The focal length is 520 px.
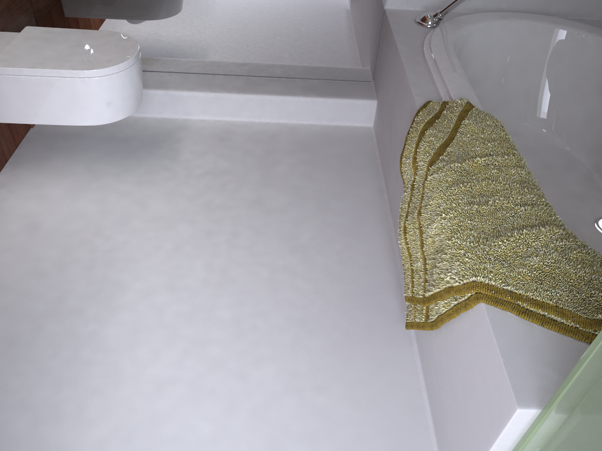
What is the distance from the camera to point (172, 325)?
58.4 inches

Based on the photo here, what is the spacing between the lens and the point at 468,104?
4.84 feet

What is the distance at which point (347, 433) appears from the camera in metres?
1.28

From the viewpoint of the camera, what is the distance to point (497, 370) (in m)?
0.94

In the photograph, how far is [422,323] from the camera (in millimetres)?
1310

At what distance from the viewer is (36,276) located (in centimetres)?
159

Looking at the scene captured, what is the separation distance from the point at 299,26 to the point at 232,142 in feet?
1.85

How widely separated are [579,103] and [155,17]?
1.76 m

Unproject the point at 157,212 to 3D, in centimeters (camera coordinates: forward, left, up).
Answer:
(183, 50, 5)

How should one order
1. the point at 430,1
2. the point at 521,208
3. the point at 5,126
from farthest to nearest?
the point at 430,1 > the point at 5,126 > the point at 521,208

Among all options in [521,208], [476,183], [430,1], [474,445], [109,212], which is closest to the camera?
[474,445]

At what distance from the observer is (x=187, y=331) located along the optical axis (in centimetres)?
147

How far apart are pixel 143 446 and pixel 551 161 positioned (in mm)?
1782

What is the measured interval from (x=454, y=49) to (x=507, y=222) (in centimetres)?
93

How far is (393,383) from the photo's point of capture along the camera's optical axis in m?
1.38

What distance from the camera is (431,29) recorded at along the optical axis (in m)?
2.01

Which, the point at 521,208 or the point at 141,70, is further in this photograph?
the point at 141,70

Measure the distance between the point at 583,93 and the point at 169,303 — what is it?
5.79ft

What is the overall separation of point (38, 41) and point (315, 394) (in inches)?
58.6

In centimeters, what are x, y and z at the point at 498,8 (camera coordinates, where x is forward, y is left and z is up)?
(216, -82, 90)

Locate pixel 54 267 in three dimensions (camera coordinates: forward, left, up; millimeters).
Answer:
(1617, 763, -130)

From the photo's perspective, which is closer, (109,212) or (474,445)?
(474,445)

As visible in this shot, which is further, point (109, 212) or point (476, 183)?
point (109, 212)
